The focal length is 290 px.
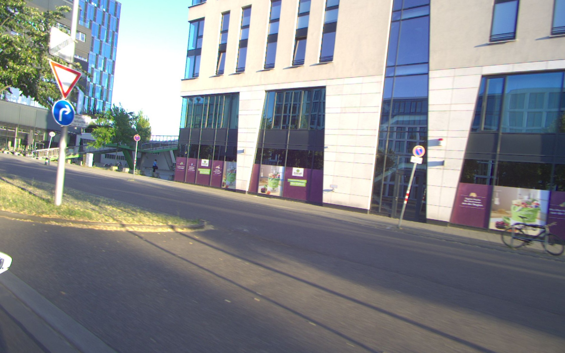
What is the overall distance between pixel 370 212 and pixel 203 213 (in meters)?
9.15

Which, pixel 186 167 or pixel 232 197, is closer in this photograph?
pixel 232 197

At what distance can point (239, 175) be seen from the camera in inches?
796

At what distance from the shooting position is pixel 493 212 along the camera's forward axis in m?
12.9

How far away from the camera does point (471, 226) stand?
13.3m

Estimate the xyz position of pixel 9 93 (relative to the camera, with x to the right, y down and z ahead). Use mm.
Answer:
(-9584, -3082, 10165)

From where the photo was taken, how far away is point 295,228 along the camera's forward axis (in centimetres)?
946

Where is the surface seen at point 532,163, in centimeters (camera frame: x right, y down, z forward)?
(1047, -87, 1222)

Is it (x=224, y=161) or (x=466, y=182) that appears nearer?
(x=466, y=182)

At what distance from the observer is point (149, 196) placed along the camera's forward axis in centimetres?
1352

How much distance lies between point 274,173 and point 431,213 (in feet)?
31.0

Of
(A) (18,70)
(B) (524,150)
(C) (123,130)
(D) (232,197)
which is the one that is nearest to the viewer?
(A) (18,70)

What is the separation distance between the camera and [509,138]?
1263 cm

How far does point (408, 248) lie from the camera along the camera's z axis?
8.24m

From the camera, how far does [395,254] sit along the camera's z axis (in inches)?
288

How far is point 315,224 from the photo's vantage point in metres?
10.8

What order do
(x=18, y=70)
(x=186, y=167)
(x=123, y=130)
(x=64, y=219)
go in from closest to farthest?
(x=64, y=219)
(x=18, y=70)
(x=186, y=167)
(x=123, y=130)

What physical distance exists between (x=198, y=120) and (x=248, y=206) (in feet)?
38.7

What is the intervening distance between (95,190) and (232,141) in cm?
944

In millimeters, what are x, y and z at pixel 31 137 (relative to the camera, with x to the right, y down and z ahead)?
(-41860, -7513, 48229)

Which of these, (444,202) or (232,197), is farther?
(232,197)

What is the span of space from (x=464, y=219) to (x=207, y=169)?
16776mm

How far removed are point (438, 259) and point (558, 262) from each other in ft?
14.4
